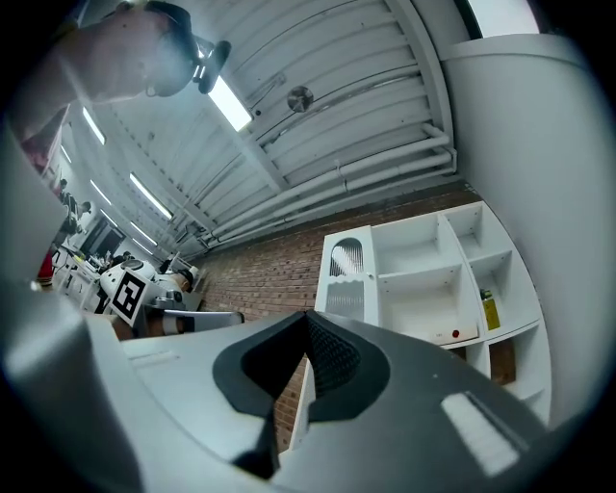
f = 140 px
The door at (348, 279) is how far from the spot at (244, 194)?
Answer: 2.02 m
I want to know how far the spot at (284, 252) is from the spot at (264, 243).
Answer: 0.54 m
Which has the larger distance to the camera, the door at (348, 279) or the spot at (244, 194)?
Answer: the spot at (244, 194)
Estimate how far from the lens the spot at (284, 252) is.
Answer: 1.63 m
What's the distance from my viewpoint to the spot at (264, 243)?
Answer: 2.01 m
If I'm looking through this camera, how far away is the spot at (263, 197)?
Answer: 2.06 m
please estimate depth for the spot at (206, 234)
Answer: 2.48 m
